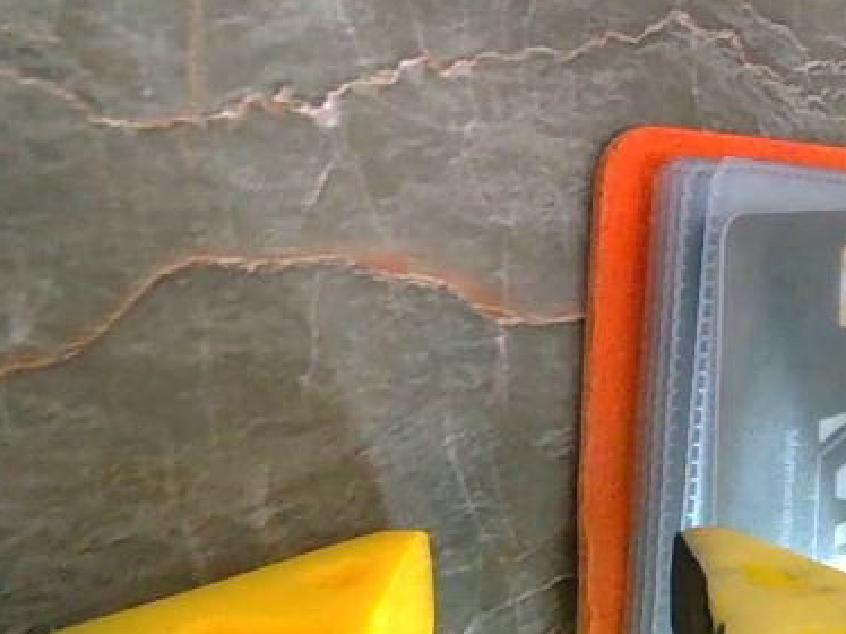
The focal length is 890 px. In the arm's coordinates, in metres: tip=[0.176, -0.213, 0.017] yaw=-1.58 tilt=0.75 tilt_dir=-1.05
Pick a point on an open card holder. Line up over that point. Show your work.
Open card holder: pixel (609, 338)
Where the gripper would land: (485, 548)
Gap right in the image ≈ 0.017 m
Gap up in the image ≈ 0.022 m
Image right, in the arm's axes = (cos(yaw), sin(yaw)) = (cos(-1.58), sin(-1.58)) = (-0.009, -1.000)
Image up, in the arm's axes = (-sin(yaw), cos(yaw)) = (1.000, -0.009)
Move = gap right × image right + gap up × image up = 0.017 × (-0.009, -1.000) + 0.022 × (1.000, -0.009) = (0.022, -0.017) m
New position = tip + move = (0.176, -0.213) + (0.022, -0.017) = (0.198, -0.230) m
Length of the move = √(0.022² + (-0.017)²) = 0.028 m
Already lined up (within 0.02 m)? 0.028 ≥ 0.02, so no
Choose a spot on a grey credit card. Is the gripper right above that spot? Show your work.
Grey credit card: pixel (833, 383)
Where the gripper would land: (485, 548)
Gap right in the image ≈ 0.047 m
Gap up in the image ≈ 0.013 m
Image right, in the arm's axes = (cos(yaw), sin(yaw)) = (cos(-1.58), sin(-1.58)) = (-0.009, -1.000)
Image up, in the arm's axes = (-sin(yaw), cos(yaw)) = (1.000, -0.009)
Move = gap right × image right + gap up × image up = 0.047 × (-0.009, -1.000) + 0.013 × (1.000, -0.009) = (0.013, -0.047) m
New position = tip + move = (0.176, -0.213) + (0.013, -0.047) = (0.189, -0.260) m
Length of the move = √(0.013² + (-0.047)²) = 0.049 m
Lined up (within 0.02 m)? 0.049 ≥ 0.02, so no
